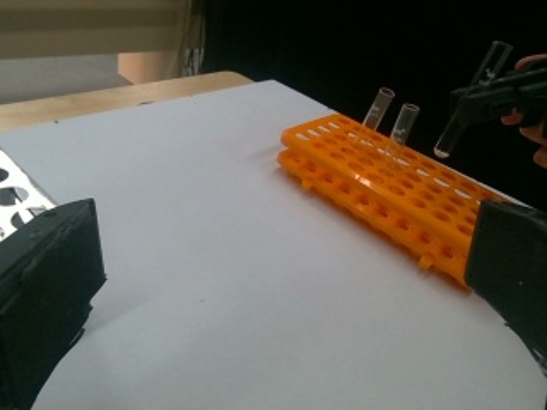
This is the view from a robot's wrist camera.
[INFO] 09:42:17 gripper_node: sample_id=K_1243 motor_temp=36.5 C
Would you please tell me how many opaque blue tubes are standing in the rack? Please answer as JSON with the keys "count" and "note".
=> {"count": 0, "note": "The tubes standing in the rack are clear and transparent, not opaque blue; there are two of them."}
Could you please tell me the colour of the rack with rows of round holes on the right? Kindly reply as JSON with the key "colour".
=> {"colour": "orange"}
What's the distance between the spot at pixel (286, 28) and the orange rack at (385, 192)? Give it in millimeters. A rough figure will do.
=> About 1213 mm.
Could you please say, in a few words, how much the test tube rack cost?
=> Sorry, the photo can't tell.
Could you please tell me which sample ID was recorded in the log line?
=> The recorded sample ID is K_1243.
